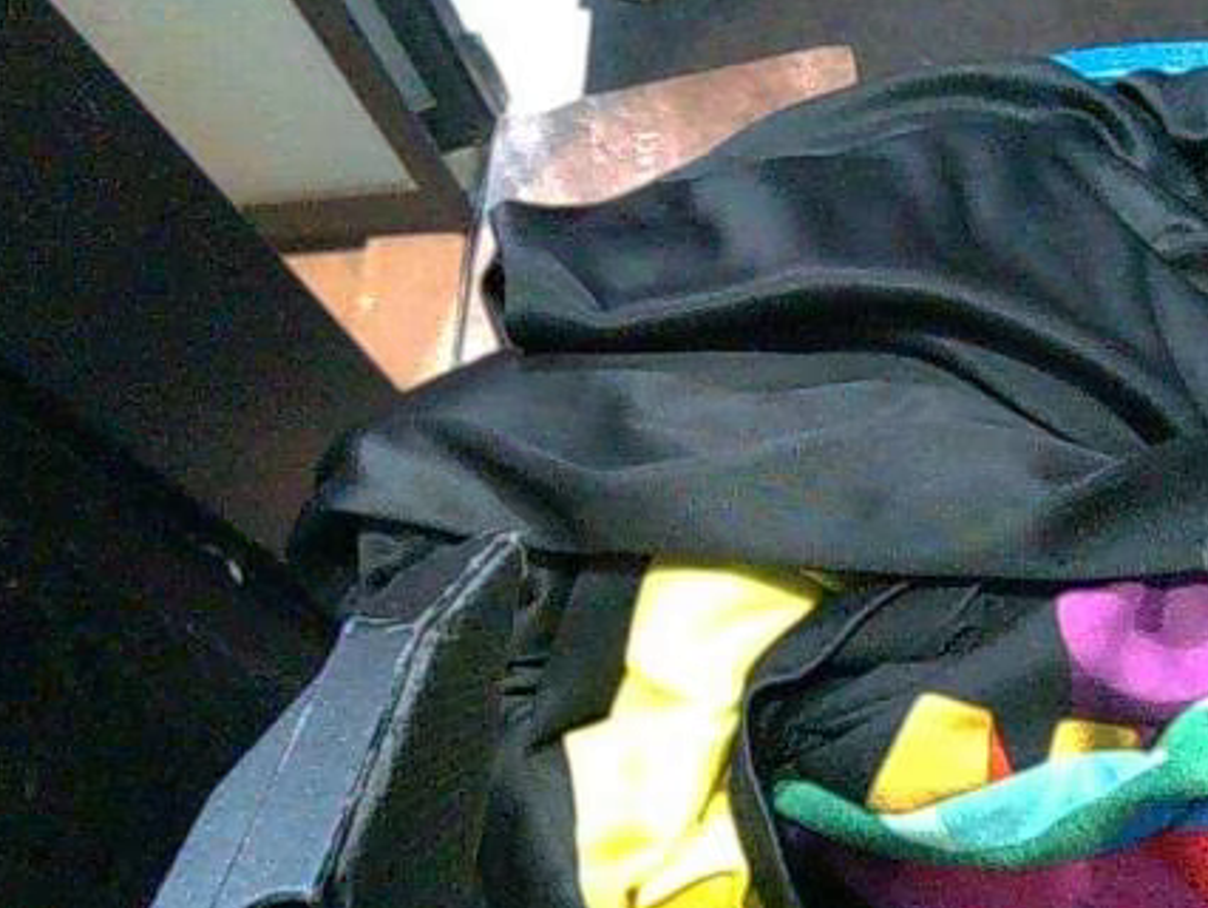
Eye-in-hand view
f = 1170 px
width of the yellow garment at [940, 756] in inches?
Looks like 0.6 inches.
